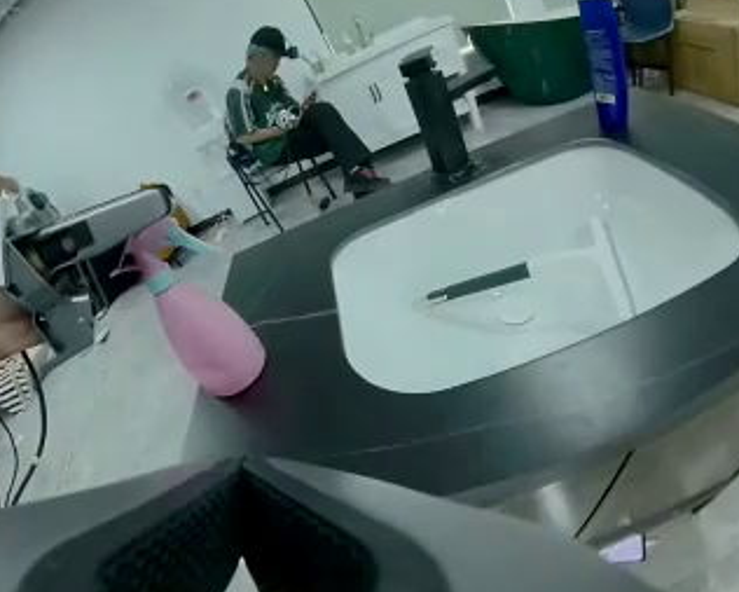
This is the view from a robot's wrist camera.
Guess how far the point at 293,148 is from the lens. I need it in m. Round it.
2.1
Order the point at 532,174 and the point at 160,155 by distance to the camera: which is closest?
point at 532,174
Please tell me the depth of the point at 33,71 as seen from the camera. I need it in m. Round it.
1.8
quick q: the point at 382,169 farther from cam than the point at 178,450? Reply YES or NO.
YES.
Can you tell how far the point at 557,239 is from the camera, in m? Round it.
0.5
How far would I have to move to get from the point at 178,450 to the point at 33,71 in a straight line, in m? Round it.
3.5
